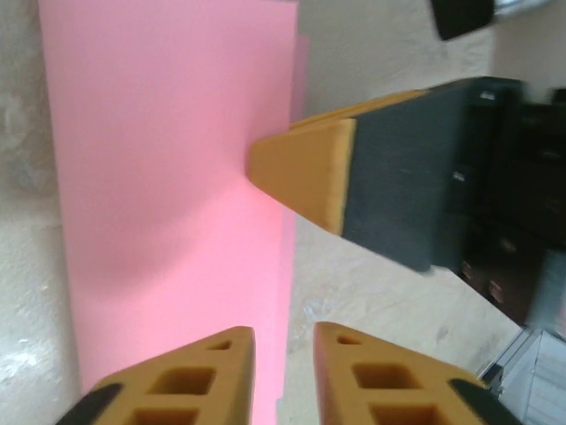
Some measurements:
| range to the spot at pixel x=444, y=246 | 12 cm |
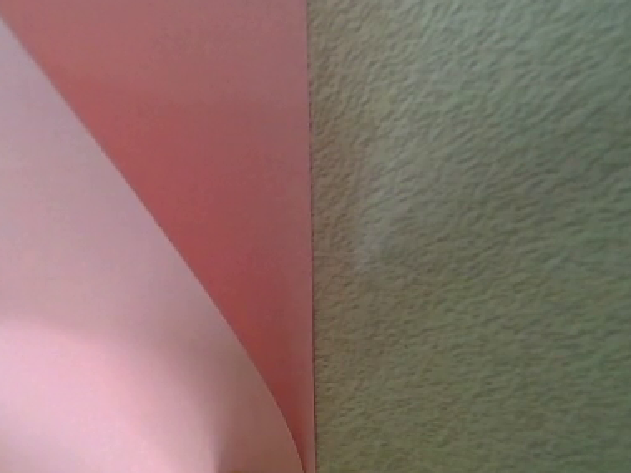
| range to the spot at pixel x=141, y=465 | 10 cm |
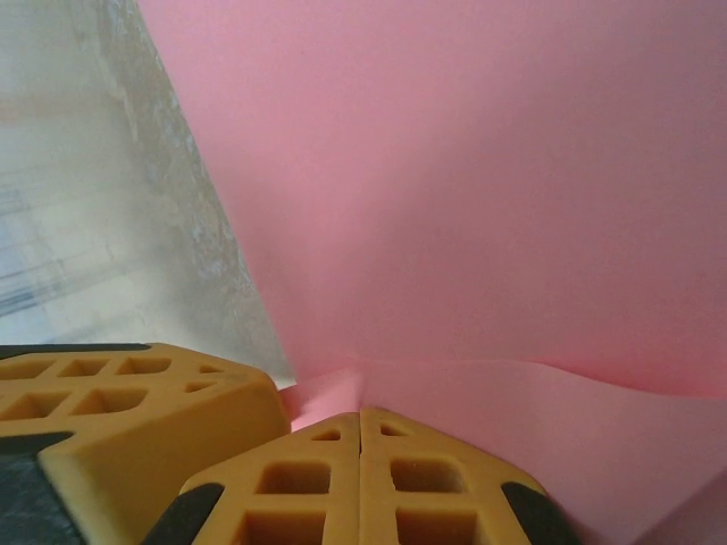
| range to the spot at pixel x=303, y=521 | 6 cm |
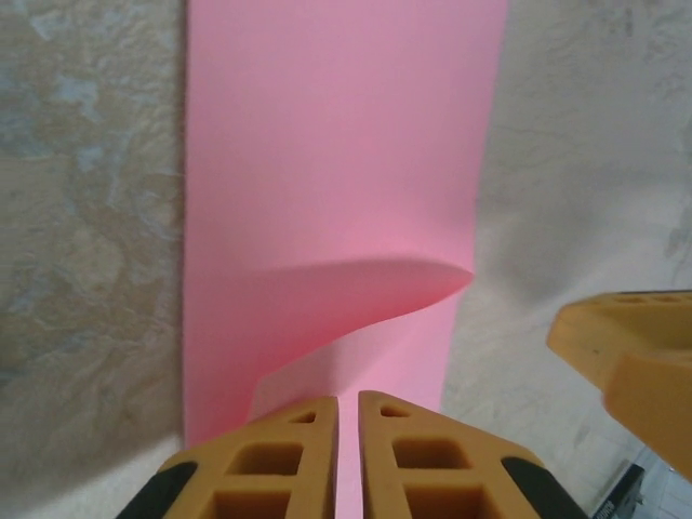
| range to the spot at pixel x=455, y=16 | 12 cm |
